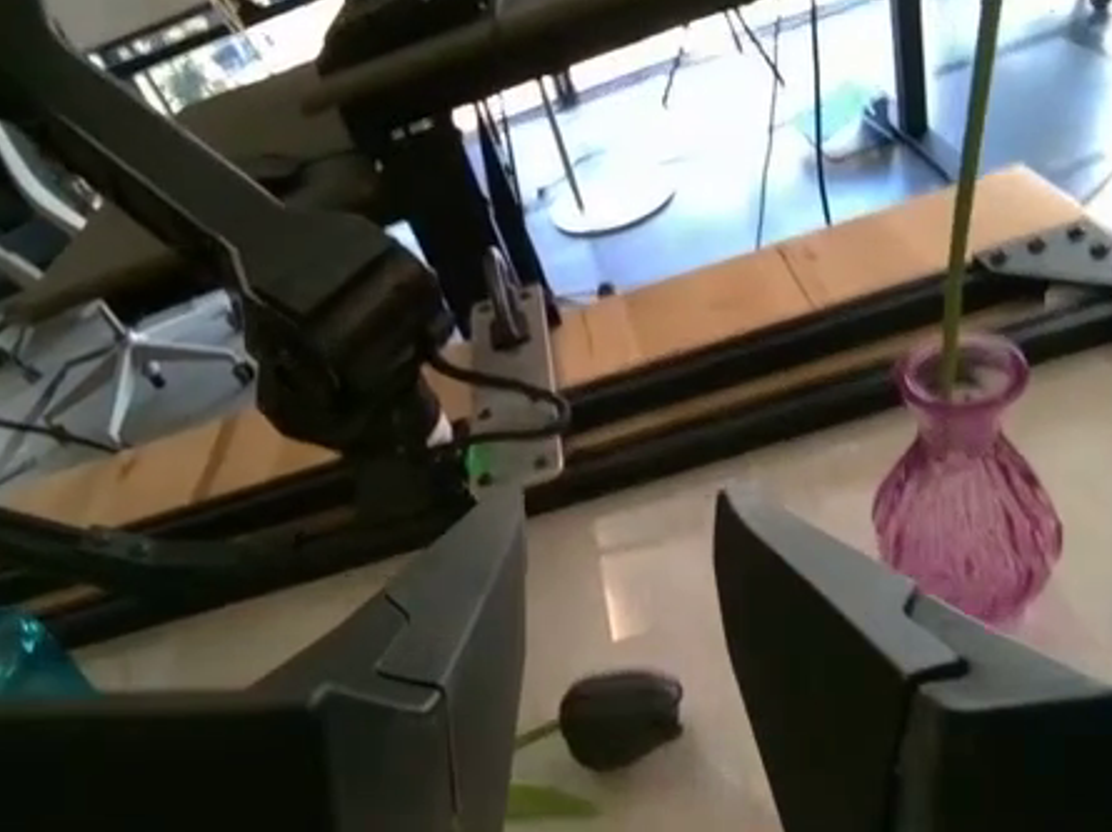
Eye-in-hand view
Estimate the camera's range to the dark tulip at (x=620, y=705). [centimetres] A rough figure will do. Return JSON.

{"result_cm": 29}

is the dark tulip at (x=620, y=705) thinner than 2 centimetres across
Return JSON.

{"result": false}

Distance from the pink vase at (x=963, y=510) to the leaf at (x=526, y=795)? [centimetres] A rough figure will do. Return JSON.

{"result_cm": 18}

